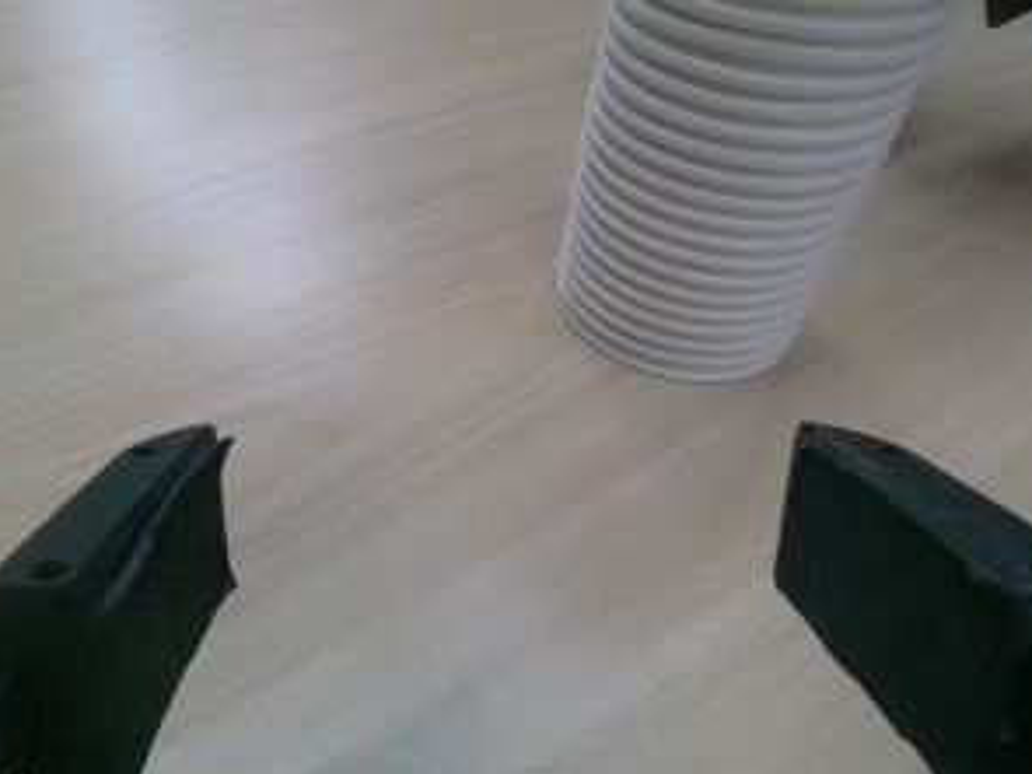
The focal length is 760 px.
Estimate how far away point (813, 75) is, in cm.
15.0
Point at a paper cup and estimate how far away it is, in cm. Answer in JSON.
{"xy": [753, 92], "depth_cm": 15.4}
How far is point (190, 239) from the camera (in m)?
0.249
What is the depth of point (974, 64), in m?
0.367
